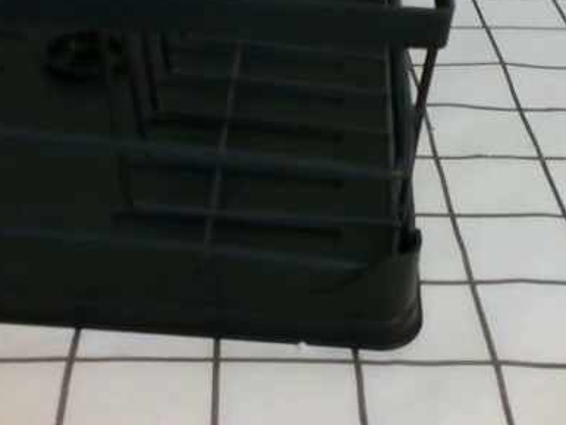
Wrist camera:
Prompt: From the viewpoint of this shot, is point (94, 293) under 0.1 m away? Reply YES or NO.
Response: NO.

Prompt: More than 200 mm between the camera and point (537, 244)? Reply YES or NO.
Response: YES.

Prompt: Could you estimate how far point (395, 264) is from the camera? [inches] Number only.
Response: 11.4

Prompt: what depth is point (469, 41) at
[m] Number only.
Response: 0.461

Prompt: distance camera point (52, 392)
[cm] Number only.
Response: 28.8

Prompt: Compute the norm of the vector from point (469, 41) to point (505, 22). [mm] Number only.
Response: 29

